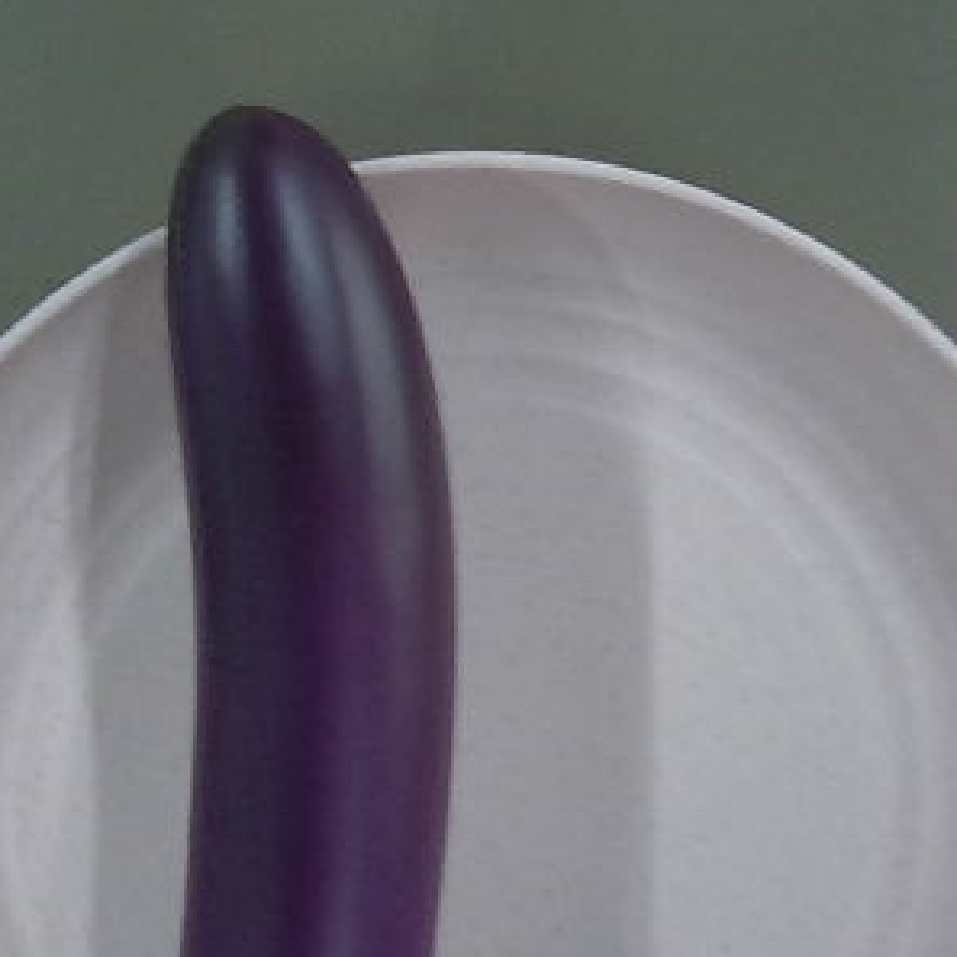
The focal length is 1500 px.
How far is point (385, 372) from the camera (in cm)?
23.6
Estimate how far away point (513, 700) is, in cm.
26.5
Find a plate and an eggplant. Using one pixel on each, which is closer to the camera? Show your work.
Plate: pixel (794, 910), depth ≈ 26.2 cm
Eggplant: pixel (314, 455), depth ≈ 23.0 cm
Compare the depths: 23.0 < 26.2
Closer to the camera: eggplant
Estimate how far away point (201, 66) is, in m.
0.275
